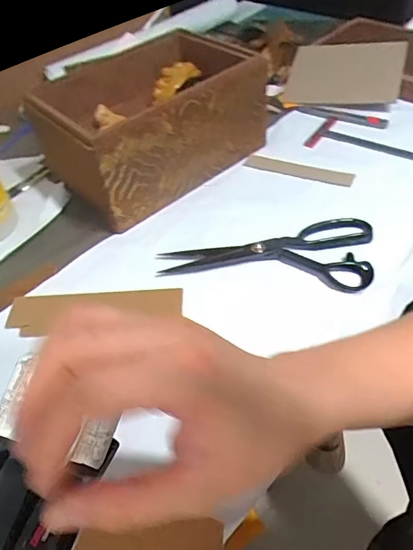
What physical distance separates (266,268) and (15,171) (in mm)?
434

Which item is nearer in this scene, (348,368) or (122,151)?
(348,368)

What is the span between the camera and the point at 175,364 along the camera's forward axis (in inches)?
6.57

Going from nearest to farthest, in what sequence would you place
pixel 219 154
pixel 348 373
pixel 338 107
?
pixel 348 373, pixel 219 154, pixel 338 107

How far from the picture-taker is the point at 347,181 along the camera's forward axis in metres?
0.579

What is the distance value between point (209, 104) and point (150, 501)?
47.5cm

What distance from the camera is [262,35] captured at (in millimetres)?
914

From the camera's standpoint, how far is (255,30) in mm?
928

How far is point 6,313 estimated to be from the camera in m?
0.477

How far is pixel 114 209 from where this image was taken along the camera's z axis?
53.3 centimetres

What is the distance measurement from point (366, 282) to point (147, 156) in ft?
0.948

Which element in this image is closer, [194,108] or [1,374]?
[1,374]

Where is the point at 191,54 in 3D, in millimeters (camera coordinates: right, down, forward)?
(-23, -336, 661)

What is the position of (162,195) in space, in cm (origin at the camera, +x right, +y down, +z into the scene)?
(-5.9, -10.5, 57.3)

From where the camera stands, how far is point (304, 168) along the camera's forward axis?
61.4 centimetres

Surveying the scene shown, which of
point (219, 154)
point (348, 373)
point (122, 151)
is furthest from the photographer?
point (219, 154)

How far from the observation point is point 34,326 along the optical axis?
460mm

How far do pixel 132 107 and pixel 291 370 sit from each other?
578 millimetres

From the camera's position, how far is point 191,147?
55.9 centimetres

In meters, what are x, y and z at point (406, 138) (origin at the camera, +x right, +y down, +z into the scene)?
(0.297, -0.203, 0.645)

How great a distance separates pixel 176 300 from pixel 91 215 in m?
0.188

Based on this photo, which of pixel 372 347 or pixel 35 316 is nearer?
pixel 372 347

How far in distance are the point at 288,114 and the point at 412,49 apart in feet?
0.734
